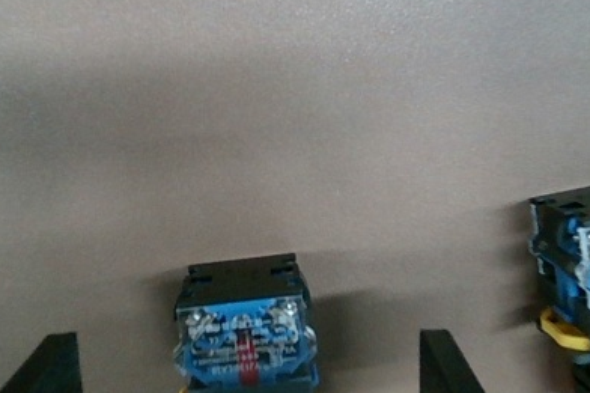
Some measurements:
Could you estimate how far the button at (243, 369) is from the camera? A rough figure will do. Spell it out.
Fifteen centimetres
